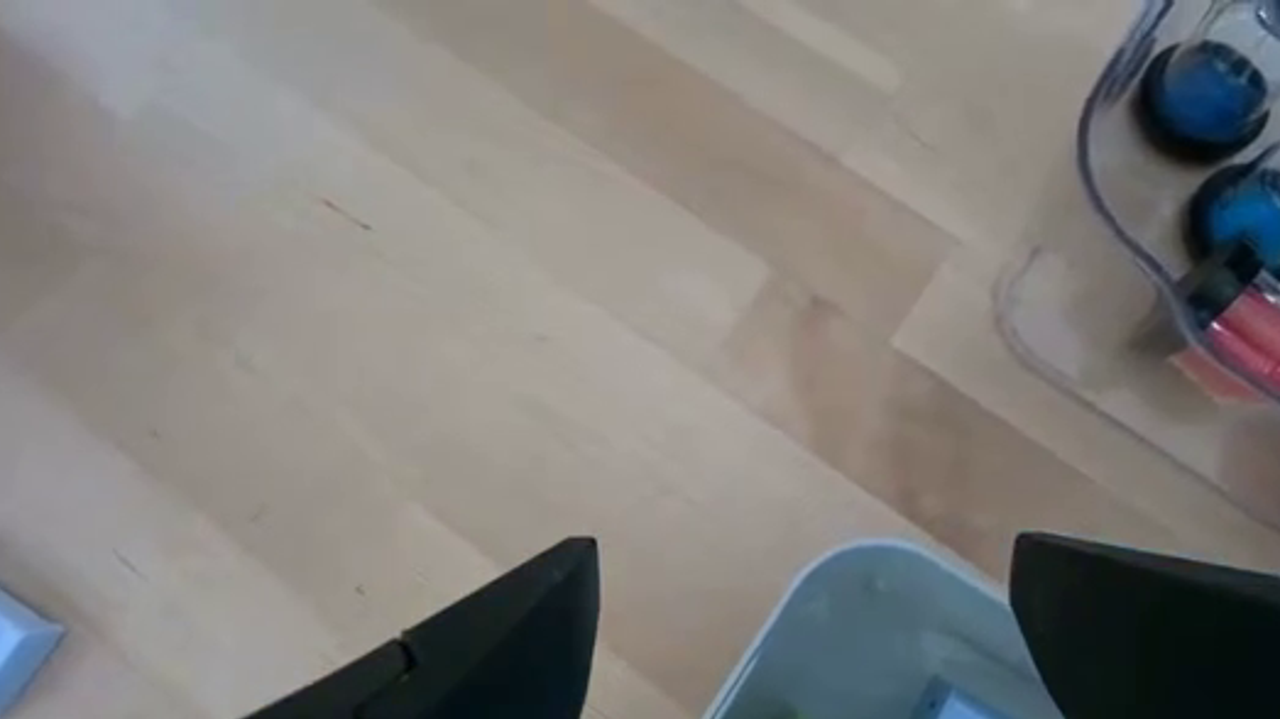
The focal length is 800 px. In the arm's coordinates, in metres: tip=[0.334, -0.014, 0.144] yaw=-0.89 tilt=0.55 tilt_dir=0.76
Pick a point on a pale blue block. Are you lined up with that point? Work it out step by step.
Pale blue block: at (13, 637)
Spot straight below the gripper: (802, 580)
Gap right in the picture ≈ -0.251 m
Gap up in the picture ≈ -0.018 m
Picture right, in the arm's axes = (cos(yaw), sin(yaw)) = (cos(-0.89), sin(-0.89)) = (0.629, -0.777)
Picture up, in the arm's axes = (-sin(yaw), cos(yaw)) = (0.777, 0.629)
Move = gap right · picture right + gap up · picture up = -0.251 · (0.629, -0.777) + (-0.018) · (0.777, 0.629) = (-0.172, 0.184) m
Target = tip + move = (0.334, -0.014) + (-0.172, 0.184) = (0.162, 0.170) m
Length of the move = √((-0.172)² + 0.184²) = 0.252 m
Lined up (within 0.02 m)? 0.252 ≥ 0.02, so no
